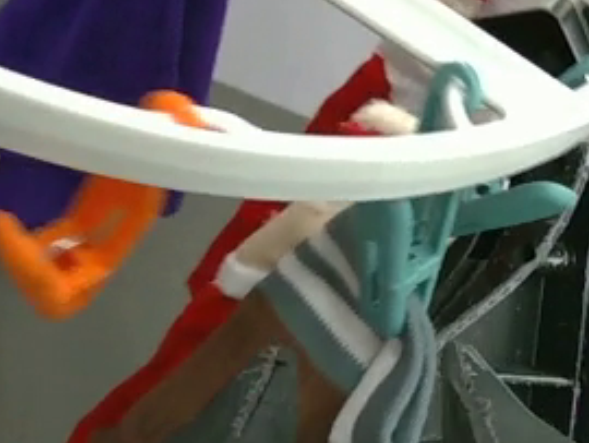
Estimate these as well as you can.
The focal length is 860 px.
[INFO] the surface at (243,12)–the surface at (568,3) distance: 0.62 m
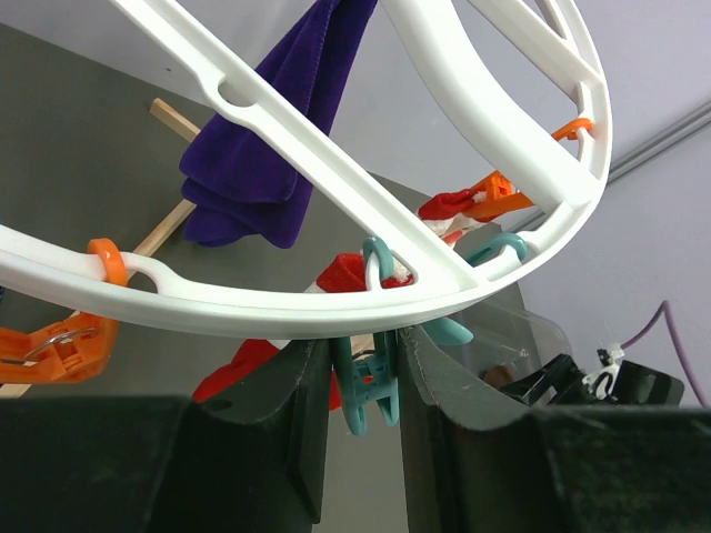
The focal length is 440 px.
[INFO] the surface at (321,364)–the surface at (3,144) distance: 0.58 m
